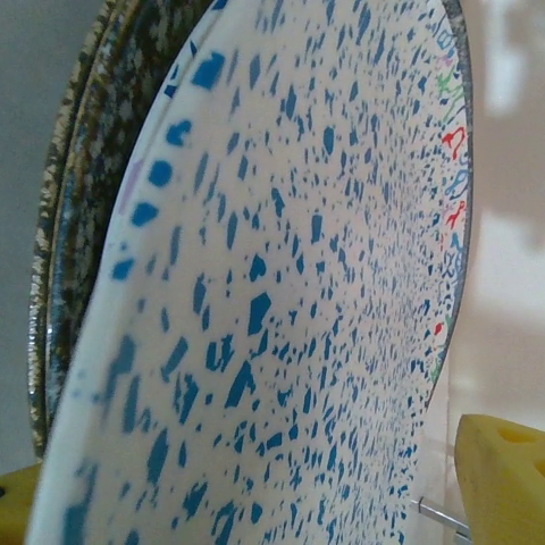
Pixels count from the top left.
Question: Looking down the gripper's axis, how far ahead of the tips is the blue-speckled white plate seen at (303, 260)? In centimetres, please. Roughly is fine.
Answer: Approximately 5 cm.

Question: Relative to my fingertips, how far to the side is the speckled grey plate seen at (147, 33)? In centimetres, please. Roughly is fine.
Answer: 3 cm left.

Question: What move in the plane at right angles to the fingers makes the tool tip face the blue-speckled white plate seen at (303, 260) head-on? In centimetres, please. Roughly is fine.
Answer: 1 cm left, 2 cm up.

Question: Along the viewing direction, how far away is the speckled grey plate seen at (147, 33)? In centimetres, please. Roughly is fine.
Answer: Approximately 7 cm.

